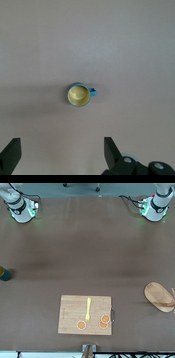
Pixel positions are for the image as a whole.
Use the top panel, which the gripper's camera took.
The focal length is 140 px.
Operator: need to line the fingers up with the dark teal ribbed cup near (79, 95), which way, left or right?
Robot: right
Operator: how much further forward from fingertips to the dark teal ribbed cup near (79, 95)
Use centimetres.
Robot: 42.6 cm
